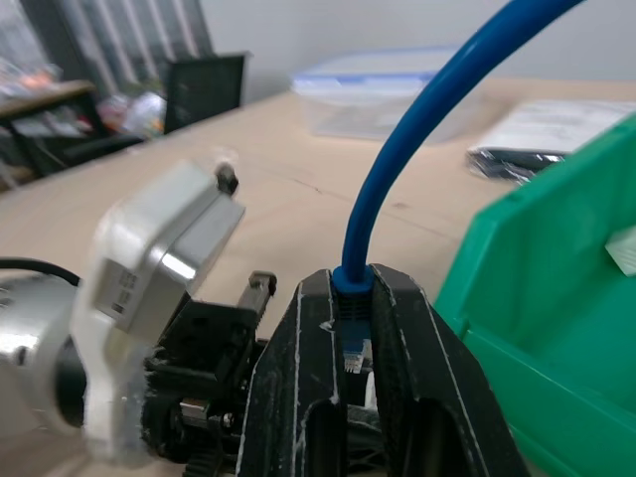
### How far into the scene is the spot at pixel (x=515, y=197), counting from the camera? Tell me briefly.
Somewhere near 0.160m.

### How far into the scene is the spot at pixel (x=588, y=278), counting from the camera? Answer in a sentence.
I'd estimate 0.203m.

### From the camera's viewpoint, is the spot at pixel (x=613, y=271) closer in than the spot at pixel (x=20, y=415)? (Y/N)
N.

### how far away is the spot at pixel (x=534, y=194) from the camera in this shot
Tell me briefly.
Roughly 0.161m.

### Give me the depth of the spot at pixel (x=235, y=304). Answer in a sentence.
I'd say 0.237m.

